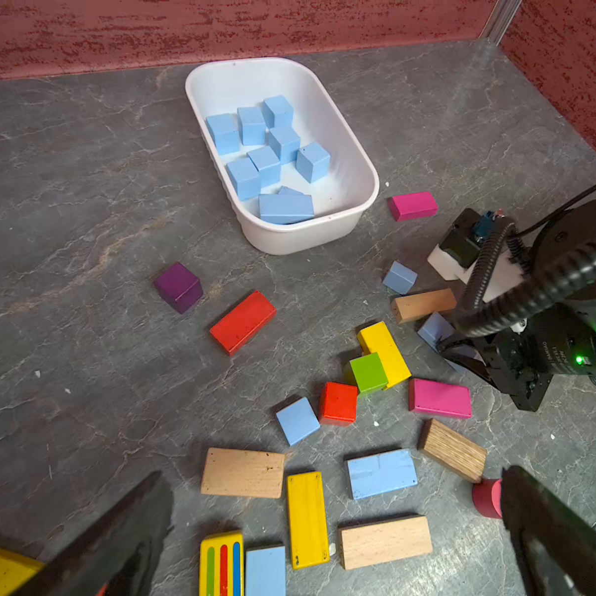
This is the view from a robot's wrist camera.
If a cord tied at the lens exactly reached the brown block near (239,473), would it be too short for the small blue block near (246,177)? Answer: yes
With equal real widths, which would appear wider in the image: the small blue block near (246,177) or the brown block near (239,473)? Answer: the brown block
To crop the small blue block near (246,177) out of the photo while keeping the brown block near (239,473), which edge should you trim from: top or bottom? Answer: top
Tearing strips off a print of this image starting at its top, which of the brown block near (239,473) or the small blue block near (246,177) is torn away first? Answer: the small blue block
